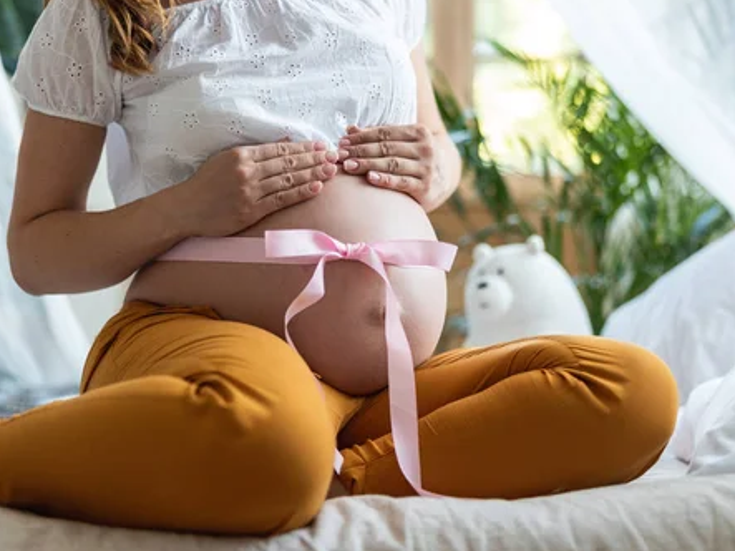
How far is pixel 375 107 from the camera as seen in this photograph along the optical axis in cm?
134

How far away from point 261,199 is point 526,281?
94cm

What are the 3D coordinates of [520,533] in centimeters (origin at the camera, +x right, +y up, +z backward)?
(12, -21, -102)

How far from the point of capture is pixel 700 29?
5.39 feet

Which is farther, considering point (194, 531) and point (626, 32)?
point (626, 32)

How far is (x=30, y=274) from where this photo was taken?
51.0 inches

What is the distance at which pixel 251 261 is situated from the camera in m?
1.23

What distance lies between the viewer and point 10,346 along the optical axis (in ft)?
6.08

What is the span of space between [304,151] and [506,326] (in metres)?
0.92

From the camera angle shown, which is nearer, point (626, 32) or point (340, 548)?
point (340, 548)

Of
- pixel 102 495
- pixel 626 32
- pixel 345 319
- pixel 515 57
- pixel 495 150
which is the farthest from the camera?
pixel 495 150

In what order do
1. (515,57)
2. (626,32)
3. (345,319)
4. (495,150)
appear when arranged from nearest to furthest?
(345,319) → (626,32) → (515,57) → (495,150)

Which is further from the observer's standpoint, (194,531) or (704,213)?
(704,213)

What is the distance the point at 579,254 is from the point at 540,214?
248 mm

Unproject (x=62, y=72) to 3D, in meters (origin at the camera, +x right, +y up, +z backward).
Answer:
(-0.30, 0.20, -1.25)

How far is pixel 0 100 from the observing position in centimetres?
189

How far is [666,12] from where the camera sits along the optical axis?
1665 mm

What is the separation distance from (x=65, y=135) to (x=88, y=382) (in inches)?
9.7

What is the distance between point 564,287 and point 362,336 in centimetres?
94

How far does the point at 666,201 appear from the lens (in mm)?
2502

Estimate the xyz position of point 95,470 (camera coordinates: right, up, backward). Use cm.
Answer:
(-21, -15, -99)

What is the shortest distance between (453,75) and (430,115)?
4.80 feet

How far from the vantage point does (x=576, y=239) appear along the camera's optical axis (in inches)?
104
